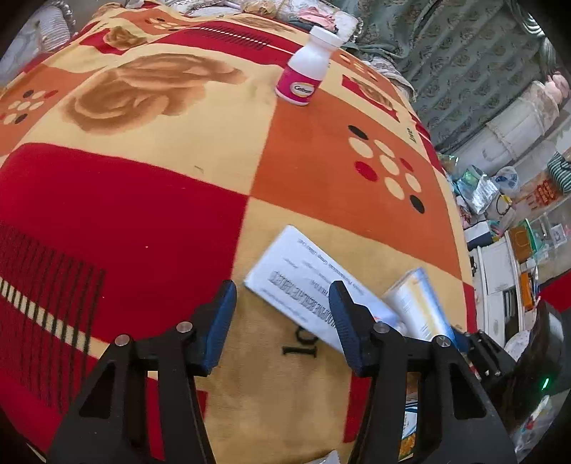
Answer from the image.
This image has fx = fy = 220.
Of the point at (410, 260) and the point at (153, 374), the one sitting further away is the point at (410, 260).
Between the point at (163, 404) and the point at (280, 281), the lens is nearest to the point at (163, 404).
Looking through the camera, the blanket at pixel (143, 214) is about 4.8 in away.
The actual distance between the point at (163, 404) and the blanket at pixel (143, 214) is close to 4.6 in.
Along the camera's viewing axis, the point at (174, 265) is 4.7 in out.
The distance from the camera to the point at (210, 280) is 5.0 in.
